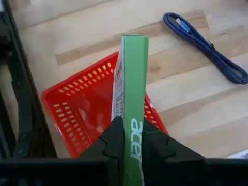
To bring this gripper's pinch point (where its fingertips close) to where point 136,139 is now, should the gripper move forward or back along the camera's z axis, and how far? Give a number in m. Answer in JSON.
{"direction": "back", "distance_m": 0.025}

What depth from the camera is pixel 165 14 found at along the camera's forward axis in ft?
0.878

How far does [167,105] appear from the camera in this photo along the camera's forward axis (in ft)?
0.919

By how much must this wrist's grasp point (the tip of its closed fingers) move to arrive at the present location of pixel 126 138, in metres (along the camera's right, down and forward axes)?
(-0.002, 0.003, -0.026)

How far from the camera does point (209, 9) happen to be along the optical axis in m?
0.276

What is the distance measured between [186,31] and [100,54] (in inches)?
5.50

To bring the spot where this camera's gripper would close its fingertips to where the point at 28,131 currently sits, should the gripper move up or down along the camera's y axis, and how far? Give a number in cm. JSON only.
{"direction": "down", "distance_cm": 3.1}

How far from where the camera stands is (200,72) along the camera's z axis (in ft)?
0.919

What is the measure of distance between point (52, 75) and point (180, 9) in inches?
9.27

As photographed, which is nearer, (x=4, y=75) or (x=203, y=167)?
(x=203, y=167)

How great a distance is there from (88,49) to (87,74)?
0.072 meters

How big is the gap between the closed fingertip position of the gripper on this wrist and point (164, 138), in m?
0.038

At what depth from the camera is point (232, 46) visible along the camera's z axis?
28.0cm

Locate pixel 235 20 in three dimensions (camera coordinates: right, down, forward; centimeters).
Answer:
(17.8, -11.7, 27.8)

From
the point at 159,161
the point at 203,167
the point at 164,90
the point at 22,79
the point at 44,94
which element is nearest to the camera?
the point at 203,167

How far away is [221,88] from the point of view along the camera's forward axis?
0.283m

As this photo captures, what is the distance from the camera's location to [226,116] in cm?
28.5

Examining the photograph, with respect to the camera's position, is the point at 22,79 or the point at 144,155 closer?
the point at 144,155

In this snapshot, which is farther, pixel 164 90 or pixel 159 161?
pixel 164 90

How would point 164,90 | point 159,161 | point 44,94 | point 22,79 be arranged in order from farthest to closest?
point 164,90 > point 22,79 > point 44,94 > point 159,161

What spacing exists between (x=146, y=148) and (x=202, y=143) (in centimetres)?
24.6

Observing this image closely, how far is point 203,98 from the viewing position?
0.926ft

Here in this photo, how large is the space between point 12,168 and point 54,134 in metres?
0.252

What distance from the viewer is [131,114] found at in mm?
84

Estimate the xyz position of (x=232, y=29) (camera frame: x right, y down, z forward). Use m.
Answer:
(0.175, -0.103, 0.279)

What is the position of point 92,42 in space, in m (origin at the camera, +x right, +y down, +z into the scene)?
(-0.052, -0.082, 0.272)
